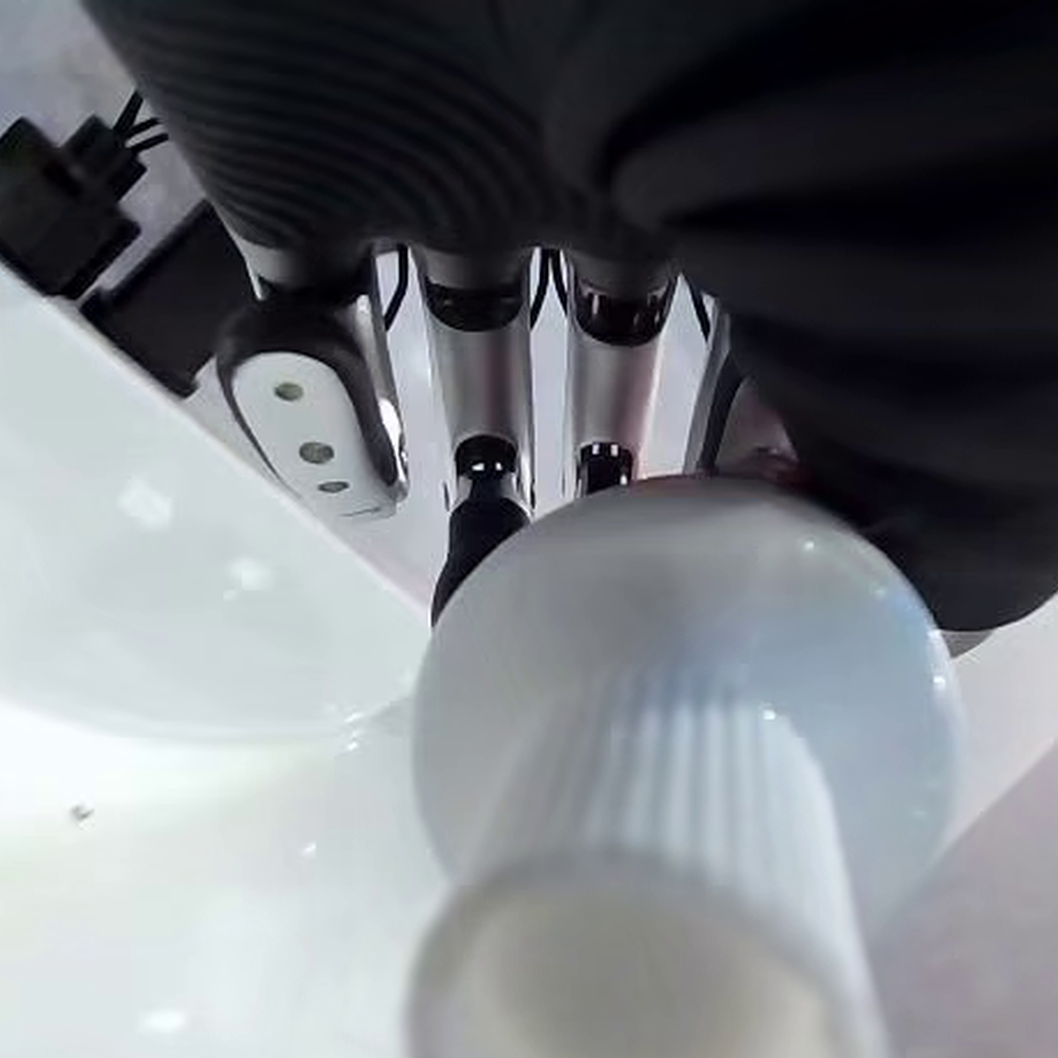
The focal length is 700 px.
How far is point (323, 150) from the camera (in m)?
0.065
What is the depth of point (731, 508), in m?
0.071
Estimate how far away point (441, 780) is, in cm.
8.2
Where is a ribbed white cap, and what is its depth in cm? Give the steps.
Position in the image: (644, 943)
Edge pixels: (457, 889), (849, 889)
Apparent size = 849 − 457 = 392 px
Real size ≈ 3.2 cm
Distance = focal length × real size ÷ apparent size = 700 × 3.2 ÷ 392 = 5.7 cm
